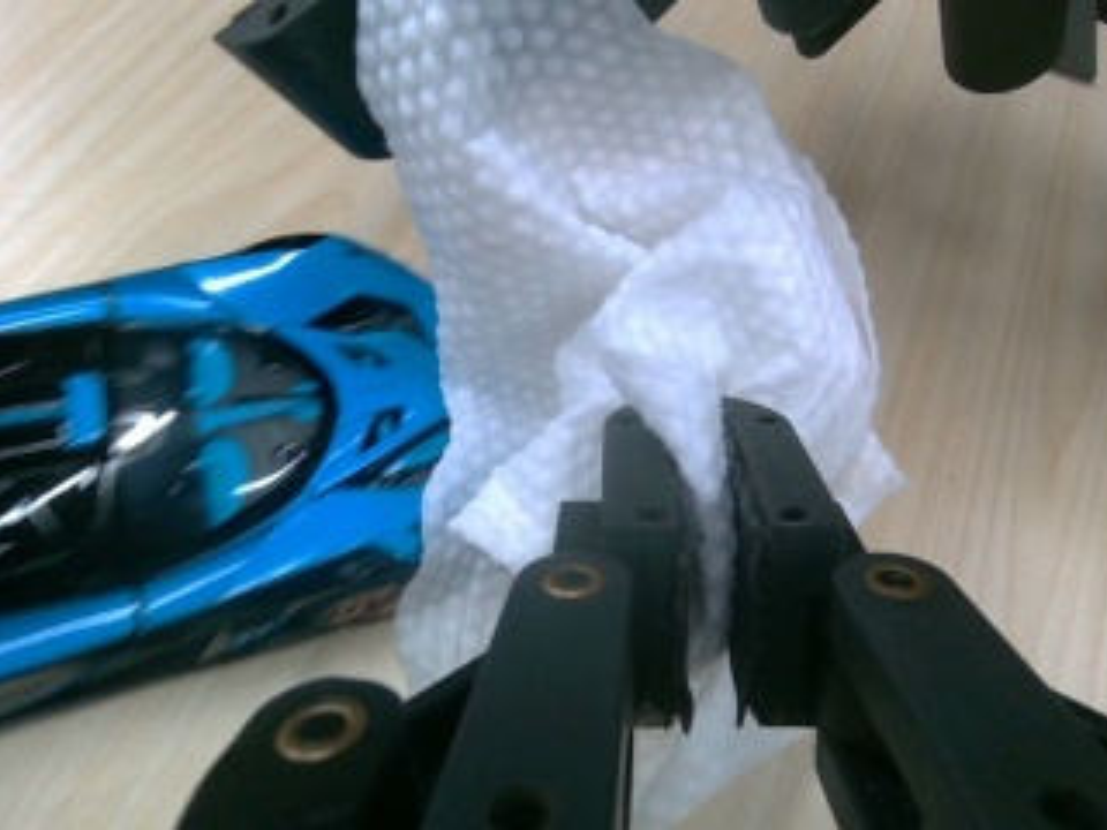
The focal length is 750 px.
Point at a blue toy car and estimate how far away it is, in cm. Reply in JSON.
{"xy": [167, 427], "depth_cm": 11.3}
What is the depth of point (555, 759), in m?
0.044
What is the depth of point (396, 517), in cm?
11.8
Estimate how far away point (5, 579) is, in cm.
10.0
